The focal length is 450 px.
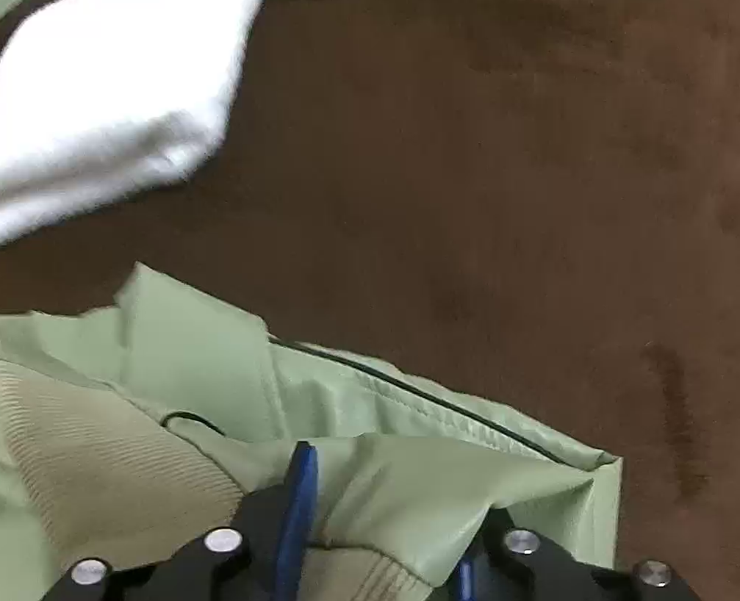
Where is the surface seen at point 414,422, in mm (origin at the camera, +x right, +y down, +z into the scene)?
(17, 47, 169)

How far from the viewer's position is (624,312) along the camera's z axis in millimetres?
190

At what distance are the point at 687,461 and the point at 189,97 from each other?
1.018 feet

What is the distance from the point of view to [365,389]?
0.176 metres

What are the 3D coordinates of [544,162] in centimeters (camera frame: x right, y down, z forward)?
(9.4, -7.6, 22.6)

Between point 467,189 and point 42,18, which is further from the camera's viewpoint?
point 42,18

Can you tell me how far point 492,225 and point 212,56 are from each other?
0.624 feet

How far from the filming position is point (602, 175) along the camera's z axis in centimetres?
21.8

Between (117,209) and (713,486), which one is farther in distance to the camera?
(117,209)

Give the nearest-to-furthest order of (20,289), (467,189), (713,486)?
(713,486)
(467,189)
(20,289)

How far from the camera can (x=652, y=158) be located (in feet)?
0.717

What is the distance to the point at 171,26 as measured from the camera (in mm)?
230

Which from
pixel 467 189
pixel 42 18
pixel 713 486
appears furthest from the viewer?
pixel 42 18

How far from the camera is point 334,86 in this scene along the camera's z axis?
10.56 inches

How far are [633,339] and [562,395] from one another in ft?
0.149

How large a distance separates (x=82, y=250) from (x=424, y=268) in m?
0.216

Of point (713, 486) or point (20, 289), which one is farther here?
point (20, 289)

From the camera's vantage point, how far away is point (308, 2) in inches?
12.42

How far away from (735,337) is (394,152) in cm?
20.8

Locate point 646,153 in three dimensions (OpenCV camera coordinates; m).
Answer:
(0.160, -0.089, 0.221)

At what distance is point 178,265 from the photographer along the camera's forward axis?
234mm

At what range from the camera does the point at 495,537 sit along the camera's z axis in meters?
0.077
